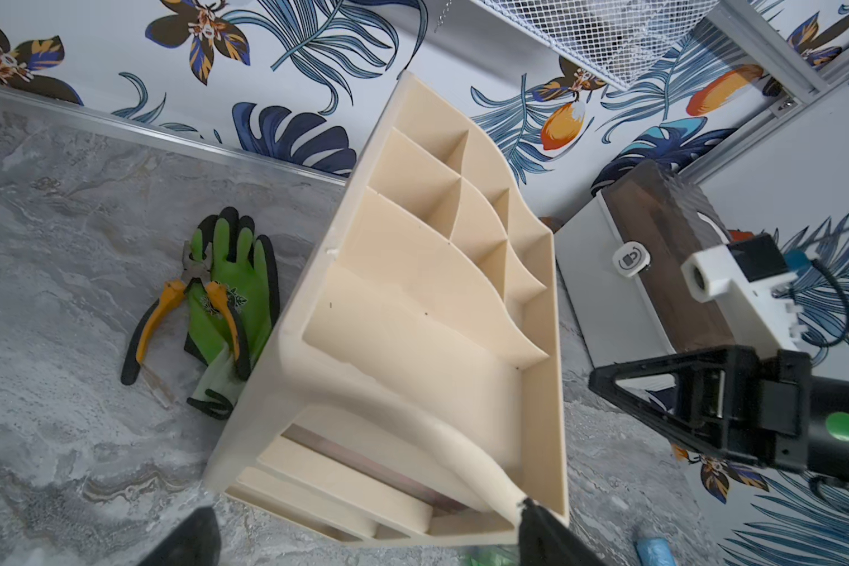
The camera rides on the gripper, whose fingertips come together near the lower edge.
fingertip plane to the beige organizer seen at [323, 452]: 10.3 centimeters
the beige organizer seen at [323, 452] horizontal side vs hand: left
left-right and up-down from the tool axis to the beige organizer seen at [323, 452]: left by 3.0 centimeters and down by 8.1 centimeters
